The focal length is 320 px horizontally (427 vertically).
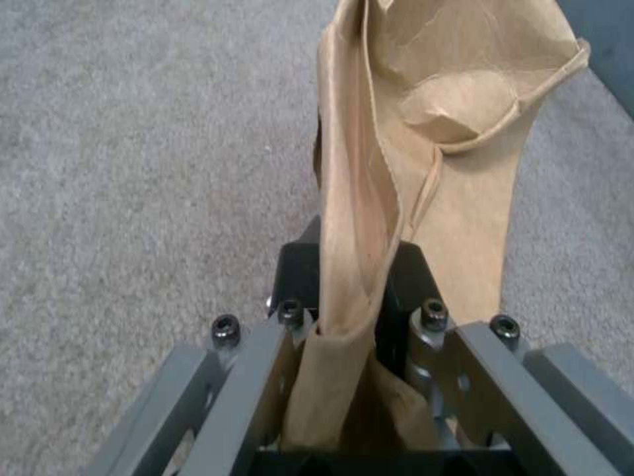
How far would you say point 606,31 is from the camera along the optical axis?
0.987ft
